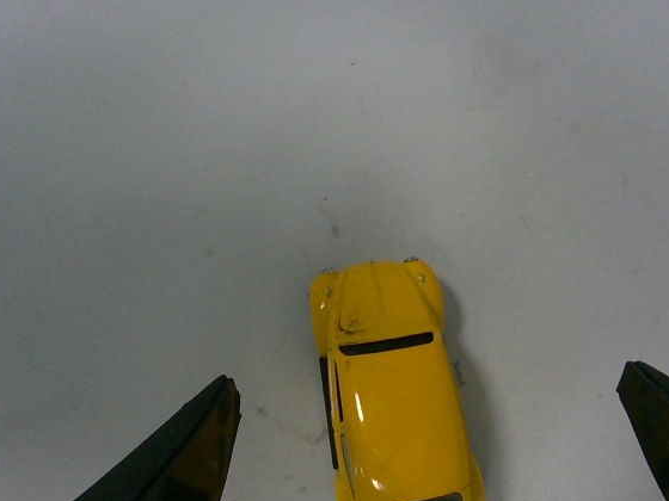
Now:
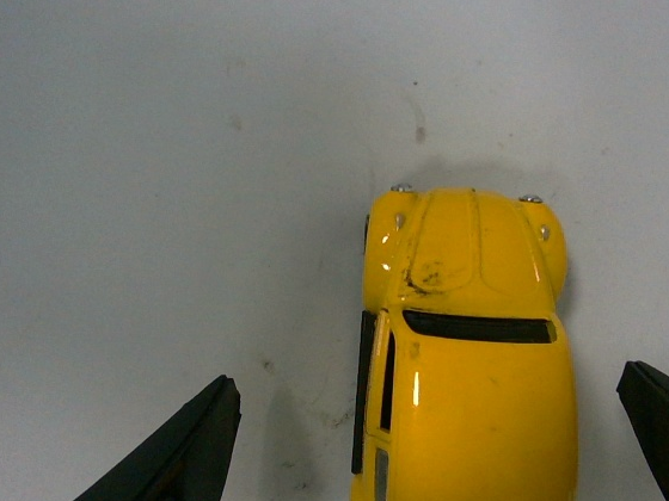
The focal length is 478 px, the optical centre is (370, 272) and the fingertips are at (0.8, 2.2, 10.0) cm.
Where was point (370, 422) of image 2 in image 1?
[335, 425]
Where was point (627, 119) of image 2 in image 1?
[473, 191]
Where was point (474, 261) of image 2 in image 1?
[378, 306]
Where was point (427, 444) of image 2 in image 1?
[367, 419]
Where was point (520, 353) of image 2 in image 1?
[412, 353]
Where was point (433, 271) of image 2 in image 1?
[353, 318]
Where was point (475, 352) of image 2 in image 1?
[385, 358]
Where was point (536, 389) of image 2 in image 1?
[426, 372]
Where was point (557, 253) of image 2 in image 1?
[432, 289]
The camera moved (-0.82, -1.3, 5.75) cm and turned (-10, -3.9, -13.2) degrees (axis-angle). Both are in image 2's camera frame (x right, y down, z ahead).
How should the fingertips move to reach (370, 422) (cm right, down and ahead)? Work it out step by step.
Match in image 1: (335, 425)
Lens distortion: small
Corrected for the turn = (335, 425) rotated by (10, 3.9, 13.2) degrees = (345, 330)
Shift in y = 330 - 422 = -92 px
Pixels from centre = 330 - 272 = 58 px
Depth = (focal length × move down - pixels from centre × move ahead) / shift = (478 × (-1.3) - 58 × 5.75) / (-92) = (-621.4 - 333.5) / (-92) = -954.9 / (-92) = 10.4 cm
Right of the camera = (x - centre x) × depth / focal length = (370 - 370) × 10.4 / 478 = 0.0 cm
Down from the camera = (y - centre y) × depth / focal length = (422 - 272) × 10.4 / 478 = 3.3 cm
Offset = (right, down, depth) - fingertips = (0.0, 3.3, 10.4) - (0.8, 2.2, 10.0) = (-0.8, 1.1, 0.4) cm
Between the fingers? maybe
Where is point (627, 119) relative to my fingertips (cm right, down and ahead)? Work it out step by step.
Match in image 1: (473, 191)
Lens distortion: small
Corrected for the turn = (473, 191) rotated by (10, 3.9, 13.2) degrees = (539, 132)
Shift in x = 539 - 627 = -88 px
Pixels from centre = 539 - 370 = 169 px
Depth = (focal length × move right - pixels from centre × move ahead) / shift = (478 × (-0.82) - 169 × 5.75) / (-88) = (-391.96 - 971.75) / (-88) = -1363.71 / (-88) = 15.5 cm
Right of the camera = (x - centre x) × depth / focal length = (627 - 370) × 15.5 / 478 = 8.3 cm
Down from the camera = (y - centre y) × depth / focal length = (119 - 272) × 15.5 / 478 = -5.0 cm
Offset = (right, down, depth) - fingertips = (8.3, -5.0, 15.5) - (0.8, 2.2, 10.0) = (7.5, -7.2, 5.5) cm
Between the fingers? no
